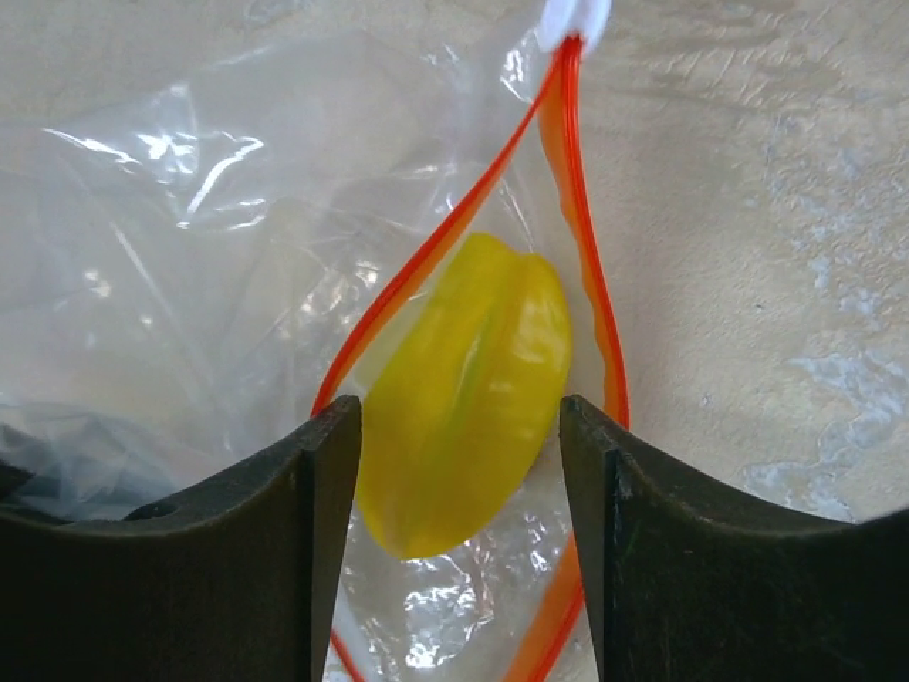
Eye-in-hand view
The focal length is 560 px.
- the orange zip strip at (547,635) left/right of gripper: right
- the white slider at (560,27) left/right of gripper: right
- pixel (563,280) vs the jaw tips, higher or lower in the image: higher
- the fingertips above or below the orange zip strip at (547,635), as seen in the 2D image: above
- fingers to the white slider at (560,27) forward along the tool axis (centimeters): 10.6
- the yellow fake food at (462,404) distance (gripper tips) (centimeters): 0.4
